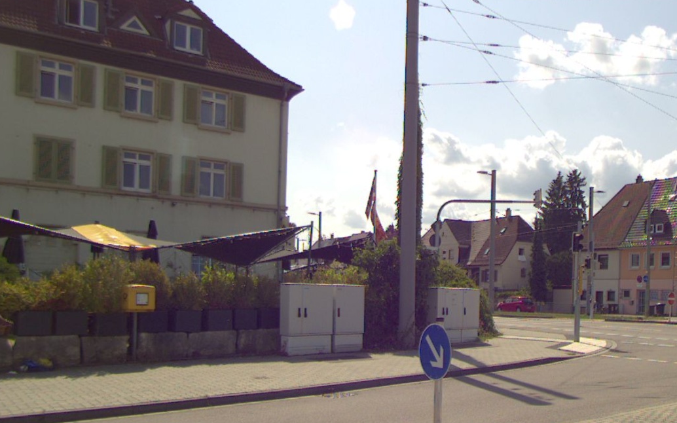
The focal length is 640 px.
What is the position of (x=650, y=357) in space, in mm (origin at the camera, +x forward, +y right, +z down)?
(13053, 6704, 2974)

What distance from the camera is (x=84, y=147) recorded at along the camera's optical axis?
27087 mm

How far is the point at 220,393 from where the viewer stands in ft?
29.5

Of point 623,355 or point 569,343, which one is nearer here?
point 623,355

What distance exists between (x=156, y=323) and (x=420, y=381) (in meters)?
5.40

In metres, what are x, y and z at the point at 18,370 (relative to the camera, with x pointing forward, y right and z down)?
(10.69, -5.09, 2.47)

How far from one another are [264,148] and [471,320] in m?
15.7

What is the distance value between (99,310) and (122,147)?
55.7 ft

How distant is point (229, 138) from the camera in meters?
29.8

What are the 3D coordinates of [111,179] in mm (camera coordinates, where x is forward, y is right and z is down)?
(27367, -9053, -1152)

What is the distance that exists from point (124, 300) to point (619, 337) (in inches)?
561

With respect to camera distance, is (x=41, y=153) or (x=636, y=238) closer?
(x=41, y=153)

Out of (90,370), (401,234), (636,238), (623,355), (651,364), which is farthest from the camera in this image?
(636,238)

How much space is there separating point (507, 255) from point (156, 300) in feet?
217

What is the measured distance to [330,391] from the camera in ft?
30.8

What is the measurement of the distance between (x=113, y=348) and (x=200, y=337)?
1668mm

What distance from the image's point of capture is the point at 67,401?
27.1ft

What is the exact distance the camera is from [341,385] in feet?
33.0

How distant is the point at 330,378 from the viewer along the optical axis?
1009 cm

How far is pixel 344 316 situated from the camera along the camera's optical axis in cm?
1465

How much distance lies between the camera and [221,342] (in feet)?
43.9

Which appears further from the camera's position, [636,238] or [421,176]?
[636,238]

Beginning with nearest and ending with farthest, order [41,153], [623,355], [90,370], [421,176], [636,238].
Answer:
[90,370] < [623,355] < [421,176] < [41,153] < [636,238]
